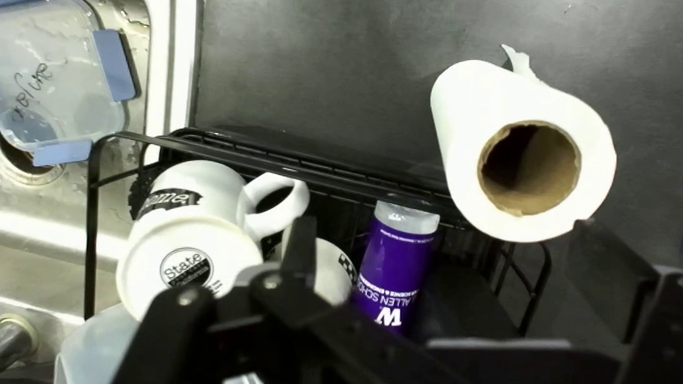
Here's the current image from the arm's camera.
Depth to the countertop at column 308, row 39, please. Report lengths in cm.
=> approximately 38.6 centimeters
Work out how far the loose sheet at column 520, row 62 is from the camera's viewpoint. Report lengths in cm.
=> approximately 35.8 centimeters
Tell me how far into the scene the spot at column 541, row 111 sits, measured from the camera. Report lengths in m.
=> approximately 0.181 meters
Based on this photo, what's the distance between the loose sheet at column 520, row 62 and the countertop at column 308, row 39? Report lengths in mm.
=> approximately 174 millimeters
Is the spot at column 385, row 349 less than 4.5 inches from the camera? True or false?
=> true
